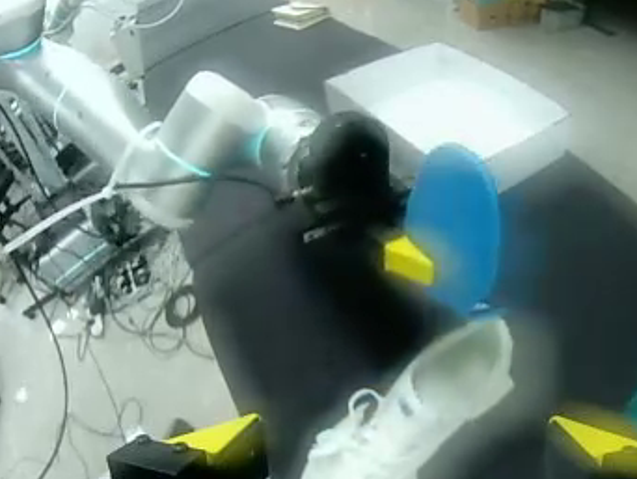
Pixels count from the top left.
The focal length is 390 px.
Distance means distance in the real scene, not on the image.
What's the distance between pixel x=151, y=99 and pixel x=146, y=293?
892 millimeters

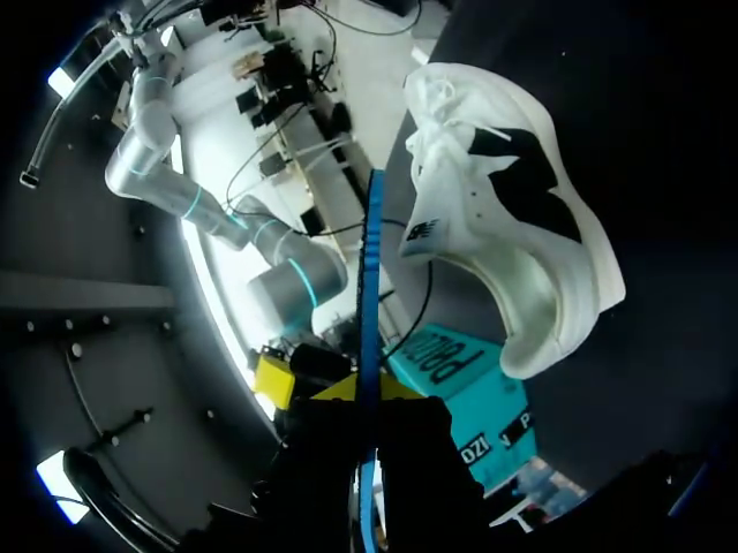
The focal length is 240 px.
What's the distance between pixel x=209, y=300 and pixel x=437, y=189?
3183 millimeters

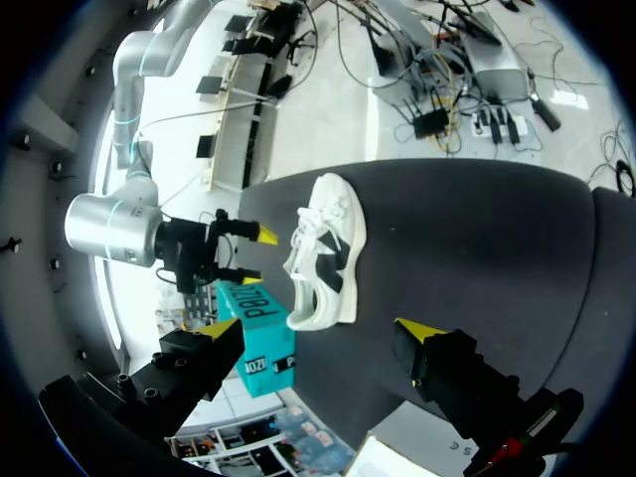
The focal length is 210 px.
What's the distance between pixel x=264, y=372 and pixel x=423, y=179?
622 millimeters

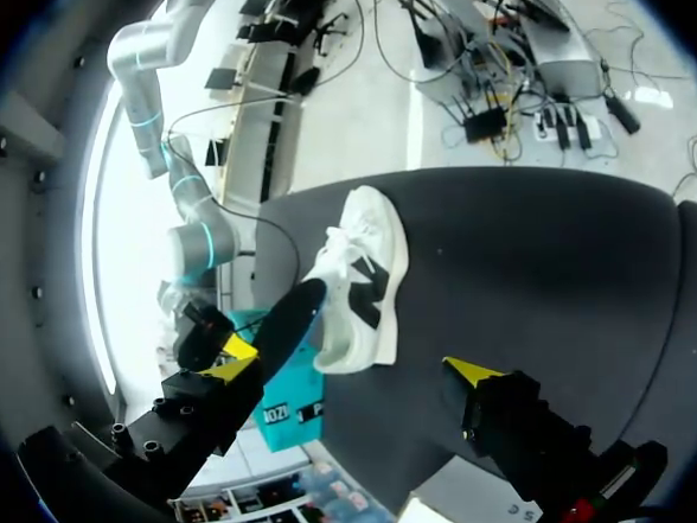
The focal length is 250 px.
What's the distance between pixel x=443, y=115 and pixel x=202, y=142?
2895 millimeters

